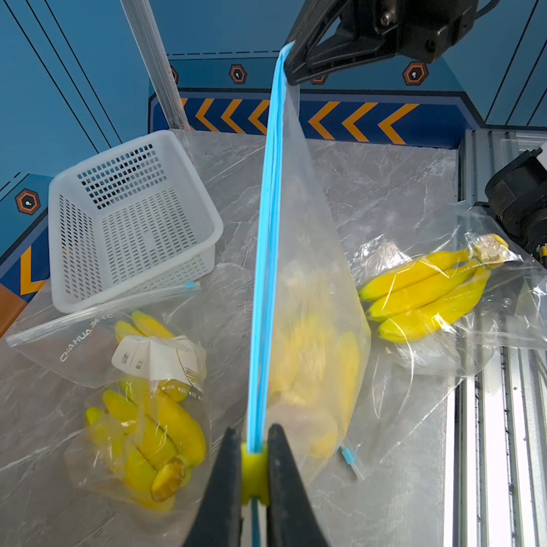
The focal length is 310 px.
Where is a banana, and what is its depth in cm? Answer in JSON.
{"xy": [412, 325], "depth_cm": 40.6}
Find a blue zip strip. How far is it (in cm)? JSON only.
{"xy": [270, 200], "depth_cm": 11.7}
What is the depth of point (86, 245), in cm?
58.5
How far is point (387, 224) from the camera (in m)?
0.55
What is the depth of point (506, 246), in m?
0.40
